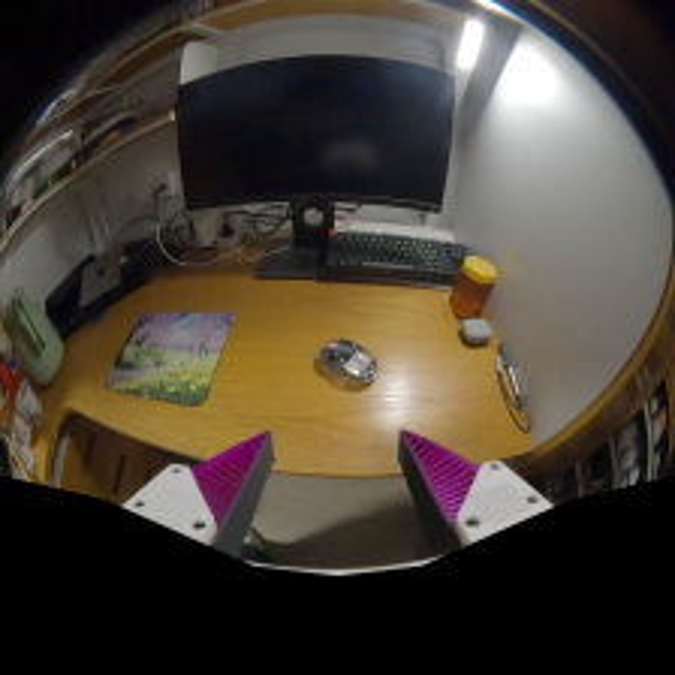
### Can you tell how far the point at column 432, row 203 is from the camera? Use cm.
46.9

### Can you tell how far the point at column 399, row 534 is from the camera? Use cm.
85.4

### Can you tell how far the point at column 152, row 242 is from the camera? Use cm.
71.4

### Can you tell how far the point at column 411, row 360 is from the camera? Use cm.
45.1

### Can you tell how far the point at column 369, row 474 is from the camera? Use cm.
31.7

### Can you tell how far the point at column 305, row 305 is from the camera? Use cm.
53.5

